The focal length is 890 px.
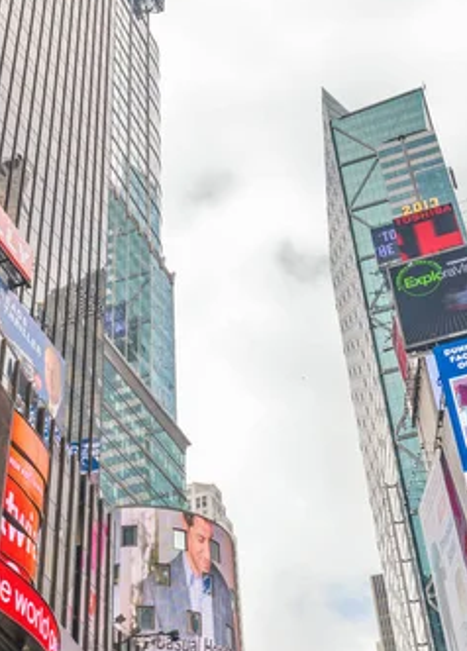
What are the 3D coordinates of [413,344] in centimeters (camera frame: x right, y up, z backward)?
(1454, -147, -7240)

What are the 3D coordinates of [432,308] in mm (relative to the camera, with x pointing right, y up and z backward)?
(16599, 1427, -74356)

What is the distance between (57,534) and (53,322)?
40.1 m

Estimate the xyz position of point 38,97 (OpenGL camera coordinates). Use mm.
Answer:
(-17394, 20378, -78549)

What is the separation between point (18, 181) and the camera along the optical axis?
6891 cm

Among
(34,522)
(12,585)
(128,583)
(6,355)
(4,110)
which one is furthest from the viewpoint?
(4,110)

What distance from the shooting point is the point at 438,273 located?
3014 inches

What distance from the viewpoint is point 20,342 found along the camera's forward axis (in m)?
34.5

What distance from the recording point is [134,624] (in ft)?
169

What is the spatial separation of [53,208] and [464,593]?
4521 centimetres

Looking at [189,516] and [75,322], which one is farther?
[75,322]

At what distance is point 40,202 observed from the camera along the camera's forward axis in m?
74.2

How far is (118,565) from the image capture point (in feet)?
177

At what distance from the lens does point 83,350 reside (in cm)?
7721

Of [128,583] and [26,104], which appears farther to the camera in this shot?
[26,104]

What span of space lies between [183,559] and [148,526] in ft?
9.64

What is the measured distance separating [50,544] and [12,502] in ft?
39.2

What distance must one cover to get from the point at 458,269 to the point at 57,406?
1838 inches

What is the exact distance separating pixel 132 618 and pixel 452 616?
2100cm

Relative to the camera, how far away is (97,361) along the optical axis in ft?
261

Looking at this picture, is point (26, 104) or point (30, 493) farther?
point (26, 104)

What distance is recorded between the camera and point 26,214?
7024 centimetres

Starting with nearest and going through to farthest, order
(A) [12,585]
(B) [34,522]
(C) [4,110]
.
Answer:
1. (A) [12,585]
2. (B) [34,522]
3. (C) [4,110]
